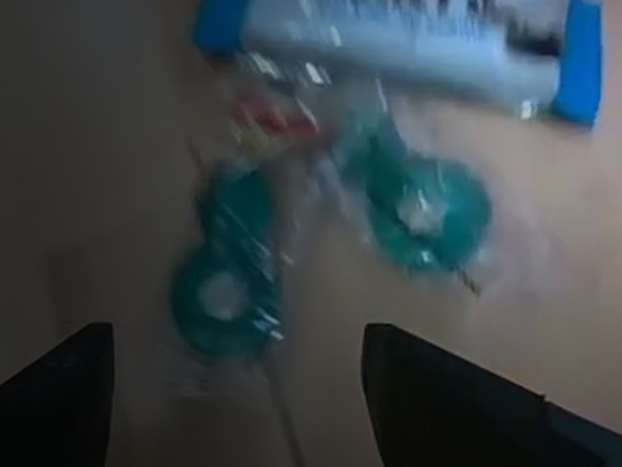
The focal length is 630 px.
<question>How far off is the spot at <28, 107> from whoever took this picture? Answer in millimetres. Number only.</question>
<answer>156</answer>
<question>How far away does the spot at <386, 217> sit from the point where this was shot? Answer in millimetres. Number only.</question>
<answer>147</answer>
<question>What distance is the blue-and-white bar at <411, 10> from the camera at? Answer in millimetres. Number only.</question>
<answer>150</answer>
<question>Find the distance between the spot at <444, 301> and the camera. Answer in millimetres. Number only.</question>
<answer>145</answer>
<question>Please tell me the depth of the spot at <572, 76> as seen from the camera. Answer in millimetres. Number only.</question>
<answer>151</answer>
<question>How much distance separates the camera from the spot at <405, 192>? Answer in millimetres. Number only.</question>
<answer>147</answer>
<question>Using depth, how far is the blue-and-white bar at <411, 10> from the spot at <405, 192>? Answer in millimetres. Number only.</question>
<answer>42</answer>
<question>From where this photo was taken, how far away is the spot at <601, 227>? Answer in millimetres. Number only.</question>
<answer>150</answer>
